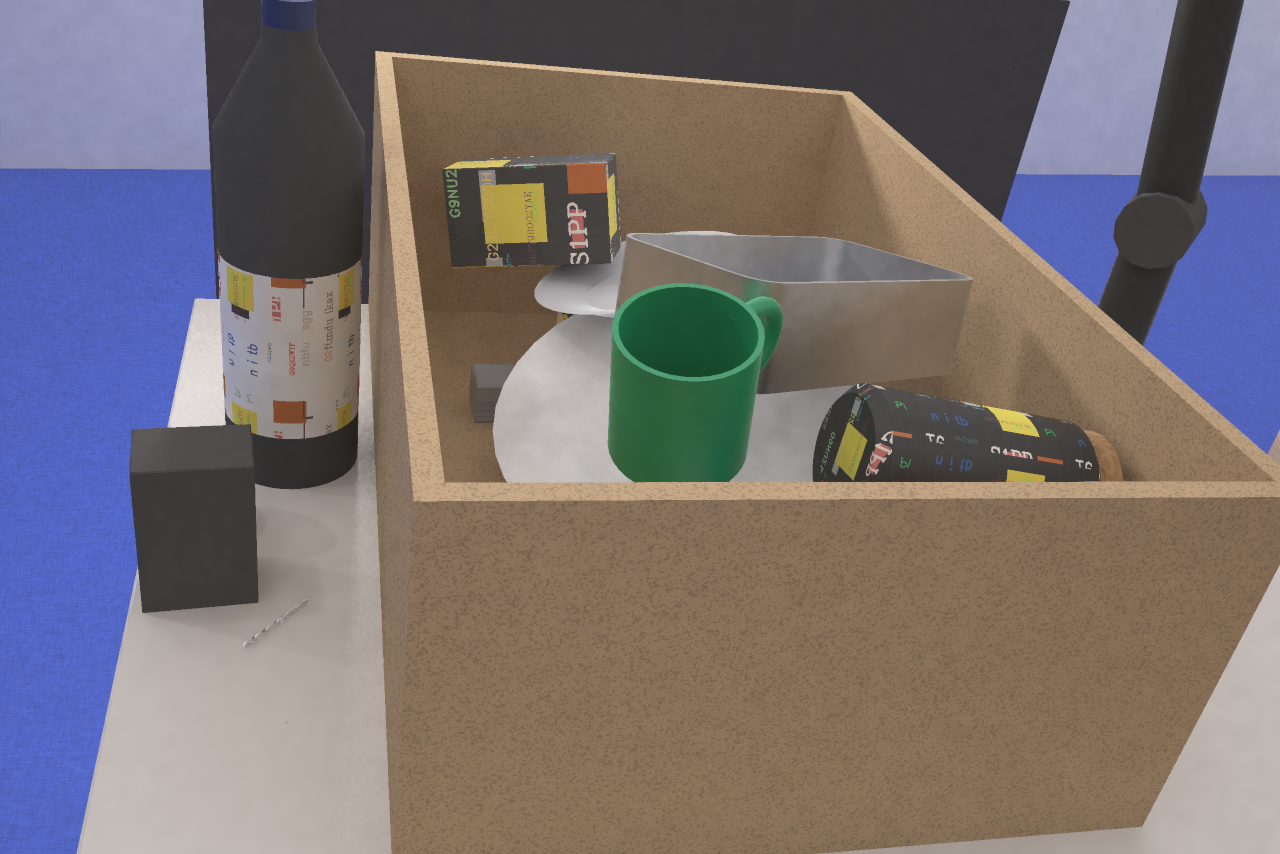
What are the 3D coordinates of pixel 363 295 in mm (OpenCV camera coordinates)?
(-313, -149, 1359)

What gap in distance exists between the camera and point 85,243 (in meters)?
2.981

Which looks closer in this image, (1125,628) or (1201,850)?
(1125,628)

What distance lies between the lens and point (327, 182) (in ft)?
2.313

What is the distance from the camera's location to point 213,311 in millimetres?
999

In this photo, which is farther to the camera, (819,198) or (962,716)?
(819,198)

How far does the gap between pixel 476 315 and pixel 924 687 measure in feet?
1.998

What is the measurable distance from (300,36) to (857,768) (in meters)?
0.498

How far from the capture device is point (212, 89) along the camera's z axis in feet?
3.957

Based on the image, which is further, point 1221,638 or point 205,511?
point 205,511

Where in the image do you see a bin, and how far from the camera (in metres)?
(819, 314), 0.671 metres

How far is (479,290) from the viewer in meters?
1.049

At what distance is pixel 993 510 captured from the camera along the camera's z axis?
50.5 centimetres

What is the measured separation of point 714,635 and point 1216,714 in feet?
1.342

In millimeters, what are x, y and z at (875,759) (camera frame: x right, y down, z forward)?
(113, 160, 577)

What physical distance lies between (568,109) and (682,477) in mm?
481

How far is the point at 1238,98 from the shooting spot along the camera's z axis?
4.788 metres

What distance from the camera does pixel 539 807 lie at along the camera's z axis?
0.546 metres
